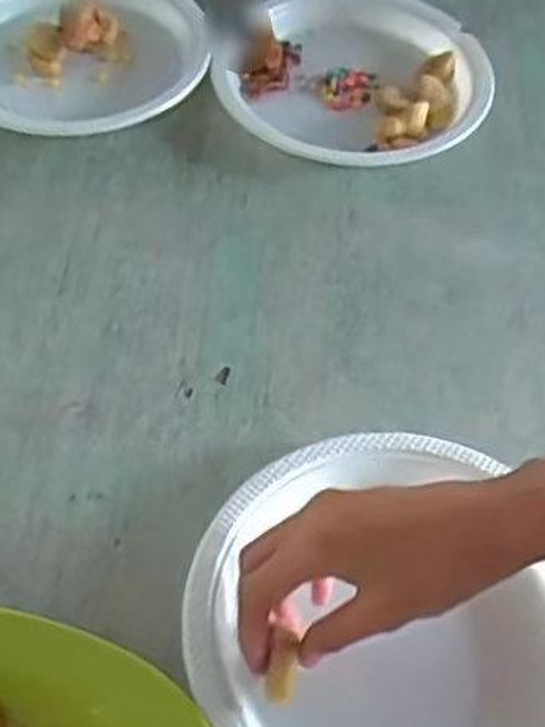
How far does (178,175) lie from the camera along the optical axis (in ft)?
2.090

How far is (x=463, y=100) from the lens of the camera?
26.62 inches

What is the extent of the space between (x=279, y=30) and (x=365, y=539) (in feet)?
1.653

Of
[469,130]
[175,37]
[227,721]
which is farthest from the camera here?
[175,37]

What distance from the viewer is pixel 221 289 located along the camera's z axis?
0.574m

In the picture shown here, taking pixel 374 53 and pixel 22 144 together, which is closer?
pixel 22 144

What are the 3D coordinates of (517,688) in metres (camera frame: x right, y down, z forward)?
(0.121, 0.161, 0.441)

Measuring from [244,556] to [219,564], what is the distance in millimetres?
37

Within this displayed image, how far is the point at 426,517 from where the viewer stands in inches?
14.00

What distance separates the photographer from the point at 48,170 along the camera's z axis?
632 mm

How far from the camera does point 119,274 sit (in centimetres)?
57.9

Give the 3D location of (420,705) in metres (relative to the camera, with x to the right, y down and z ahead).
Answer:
(0.076, 0.175, 0.454)

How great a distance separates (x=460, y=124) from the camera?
656 mm

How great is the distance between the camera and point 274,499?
0.461 metres

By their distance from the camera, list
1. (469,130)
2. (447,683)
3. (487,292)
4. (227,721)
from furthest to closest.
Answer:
1. (469,130)
2. (487,292)
3. (447,683)
4. (227,721)

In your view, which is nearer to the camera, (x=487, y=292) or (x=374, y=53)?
(x=487, y=292)

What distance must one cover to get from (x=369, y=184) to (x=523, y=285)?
125mm

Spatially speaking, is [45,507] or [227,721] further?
[45,507]

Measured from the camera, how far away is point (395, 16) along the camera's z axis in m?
0.733

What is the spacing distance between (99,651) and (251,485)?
0.374 ft

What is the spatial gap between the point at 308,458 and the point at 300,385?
6.6cm

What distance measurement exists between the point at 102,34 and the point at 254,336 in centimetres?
30.6

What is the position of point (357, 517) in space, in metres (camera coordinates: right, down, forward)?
(0.034, 0.062, 0.361)
